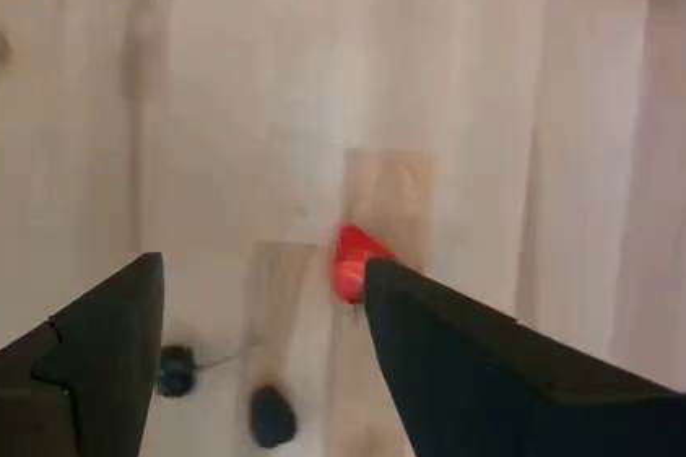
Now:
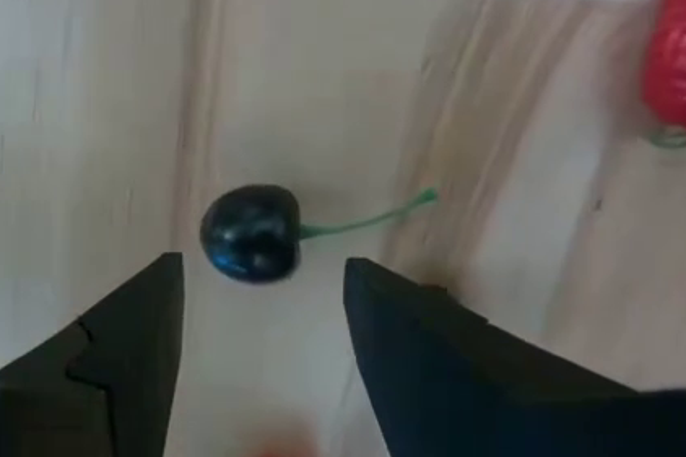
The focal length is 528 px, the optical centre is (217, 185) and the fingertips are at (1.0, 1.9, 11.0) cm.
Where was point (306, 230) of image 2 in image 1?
[197, 365]
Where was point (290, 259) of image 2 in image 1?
[189, 383]
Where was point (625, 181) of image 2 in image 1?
[343, 336]
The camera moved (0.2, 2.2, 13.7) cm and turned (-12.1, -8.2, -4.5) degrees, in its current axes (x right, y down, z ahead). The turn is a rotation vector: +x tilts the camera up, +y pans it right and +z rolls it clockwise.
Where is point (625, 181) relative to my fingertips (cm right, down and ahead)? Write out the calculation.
Match in image 1: (343, 336)
Lens distortion: small
With the camera's turn undone = (343, 336) rotated by (12.1, 8.2, 4.5) degrees = (411, 237)
Shift in x = 411 - 625 = -214 px
Pixels from centre = 411 - 217 = 194 px
Depth = (focal length · move right - pixels from centre · move ahead) / shift = (528 · 0.2 - 194 · 13.7) / (-214) = (105.6 - 2657.8) / (-214) = -2552.2 / (-214) = 11.9 cm
Right of the camera = (x - centre x) · depth / focal length = (625 - 217) · 11.9 / 528 = 9.2 cm
Down from the camera = (y - centre y) · depth / focal length = (181 - 185) · 11.9 / 528 = -0.1 cm
From the fingertips = (right, down, depth) - fingertips = (9.2, -0.1, 11.9) - (1.0, 1.9, 11.0) = (8.2, -2.0, 0.9) cm
Would closing now pinch that exact spot? no
